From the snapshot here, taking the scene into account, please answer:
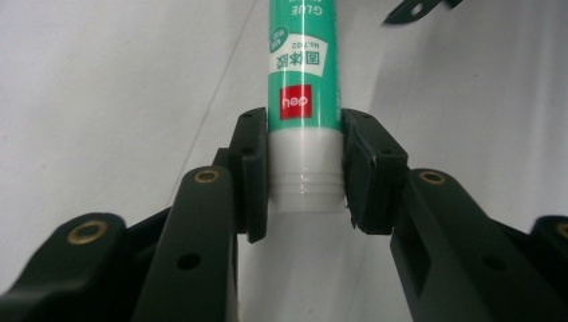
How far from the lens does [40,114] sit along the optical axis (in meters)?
0.141

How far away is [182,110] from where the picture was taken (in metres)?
0.143

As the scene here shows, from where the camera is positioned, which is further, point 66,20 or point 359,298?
point 66,20

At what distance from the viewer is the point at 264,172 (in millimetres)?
74

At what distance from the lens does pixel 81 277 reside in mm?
47

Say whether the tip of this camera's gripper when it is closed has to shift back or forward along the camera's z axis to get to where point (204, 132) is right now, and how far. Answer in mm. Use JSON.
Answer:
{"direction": "forward", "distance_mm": 33}

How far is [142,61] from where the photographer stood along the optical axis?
147mm

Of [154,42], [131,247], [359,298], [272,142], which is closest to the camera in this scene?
[131,247]

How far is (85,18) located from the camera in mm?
152

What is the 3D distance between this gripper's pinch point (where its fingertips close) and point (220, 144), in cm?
4.8

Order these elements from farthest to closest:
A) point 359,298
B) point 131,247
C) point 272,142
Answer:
point 359,298 → point 272,142 → point 131,247

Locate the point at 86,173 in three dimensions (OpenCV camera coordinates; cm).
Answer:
(-9.3, 0.6, 13.5)

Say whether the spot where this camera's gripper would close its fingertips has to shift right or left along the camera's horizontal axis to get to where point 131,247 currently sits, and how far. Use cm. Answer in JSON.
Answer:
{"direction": "left", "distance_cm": 3.8}

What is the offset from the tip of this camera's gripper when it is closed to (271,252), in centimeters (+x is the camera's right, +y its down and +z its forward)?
(-1.0, 4.6, 2.2)

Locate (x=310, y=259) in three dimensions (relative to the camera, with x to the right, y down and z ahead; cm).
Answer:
(1.2, 4.4, 13.0)

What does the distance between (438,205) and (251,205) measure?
0.144ft

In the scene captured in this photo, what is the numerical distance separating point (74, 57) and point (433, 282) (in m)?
0.181

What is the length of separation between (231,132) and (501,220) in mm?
135

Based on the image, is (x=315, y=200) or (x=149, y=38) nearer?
(x=315, y=200)

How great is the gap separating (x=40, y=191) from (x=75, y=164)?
1.9 centimetres

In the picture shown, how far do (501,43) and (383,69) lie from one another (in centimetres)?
6.9

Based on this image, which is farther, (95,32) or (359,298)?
(95,32)

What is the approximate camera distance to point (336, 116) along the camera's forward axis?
0.084m

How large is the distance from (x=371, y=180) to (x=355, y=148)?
1.2 centimetres

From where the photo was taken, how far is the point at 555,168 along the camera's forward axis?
0.468 ft

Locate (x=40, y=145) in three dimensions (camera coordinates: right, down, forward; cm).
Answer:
(-11.6, -0.7, 13.8)

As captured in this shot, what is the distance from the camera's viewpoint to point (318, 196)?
0.080 m
